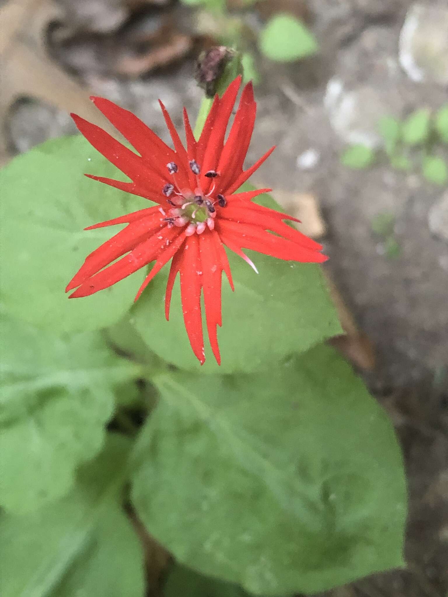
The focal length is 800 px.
- length the red petal at column 211, row 287 please
Report lengths in inches.
- 0.7 in.
- Ignore everything else; how wide is the red flower at column 187, row 208? Report lengths in inches.
- 1.4 in.
- I need the width of the green leaf at column 245, row 314. Report lengths in inches.
- 1.2 in.
